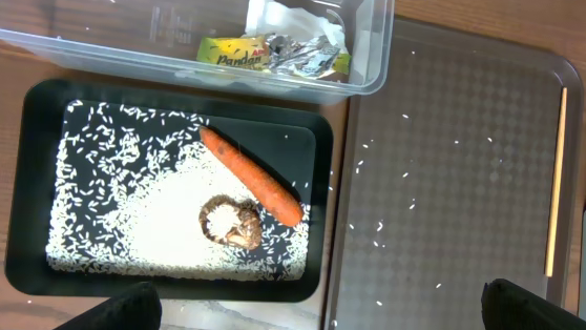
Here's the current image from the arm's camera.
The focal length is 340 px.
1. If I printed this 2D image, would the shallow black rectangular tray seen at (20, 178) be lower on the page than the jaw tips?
No
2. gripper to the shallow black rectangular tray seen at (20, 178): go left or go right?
Left
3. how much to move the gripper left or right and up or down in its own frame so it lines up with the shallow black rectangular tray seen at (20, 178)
Left: 0.271 metres, down: 0.061 metres
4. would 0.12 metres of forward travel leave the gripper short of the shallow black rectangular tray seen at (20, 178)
Yes
